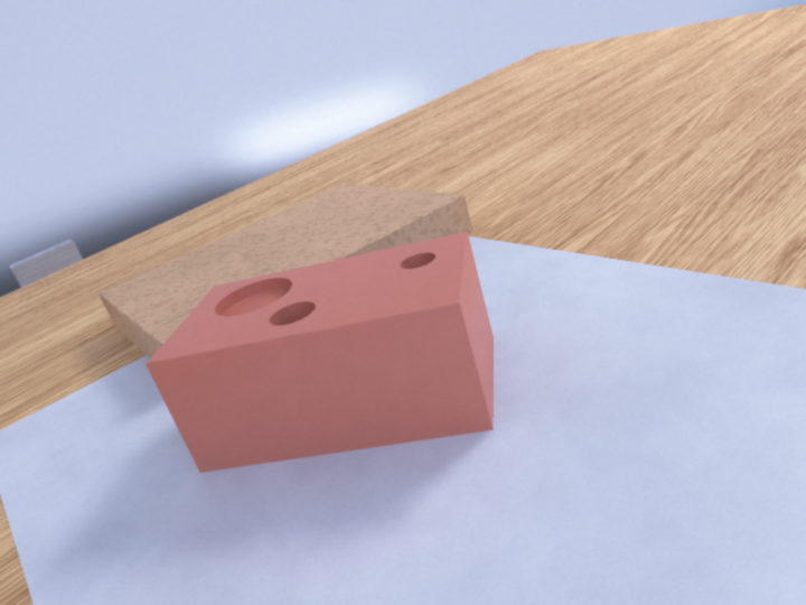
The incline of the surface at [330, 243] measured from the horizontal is 0°.
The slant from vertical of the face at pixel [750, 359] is 90°.
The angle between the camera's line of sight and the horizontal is 24°.
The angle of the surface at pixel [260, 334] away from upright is 90°.
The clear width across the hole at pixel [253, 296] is 0.03 m.
